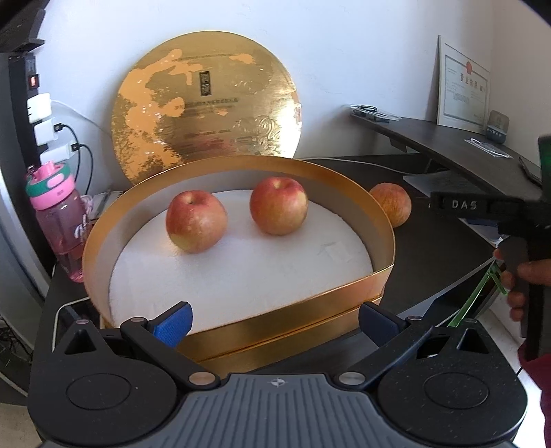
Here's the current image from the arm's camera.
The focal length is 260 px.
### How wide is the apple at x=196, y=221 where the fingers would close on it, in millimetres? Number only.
76

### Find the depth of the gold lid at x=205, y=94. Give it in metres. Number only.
0.386

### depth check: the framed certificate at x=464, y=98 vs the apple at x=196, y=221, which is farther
framed certificate

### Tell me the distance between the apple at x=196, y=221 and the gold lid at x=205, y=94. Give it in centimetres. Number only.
26.2

